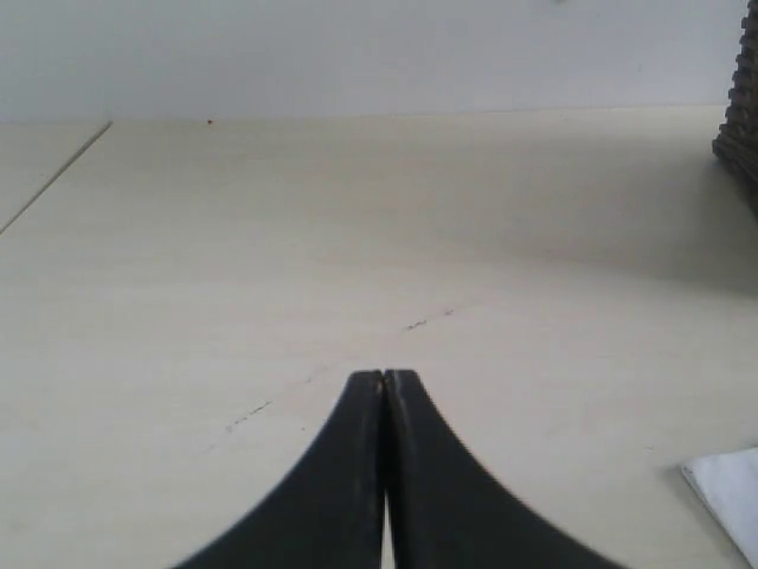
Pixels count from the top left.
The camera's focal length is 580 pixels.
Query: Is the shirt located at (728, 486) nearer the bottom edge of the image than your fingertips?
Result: Yes.
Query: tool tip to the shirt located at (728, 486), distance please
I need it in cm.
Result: 22.2 cm.
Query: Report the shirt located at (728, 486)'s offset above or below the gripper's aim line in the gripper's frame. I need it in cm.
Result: 11.5 cm down.
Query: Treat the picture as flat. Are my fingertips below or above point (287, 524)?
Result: Above.
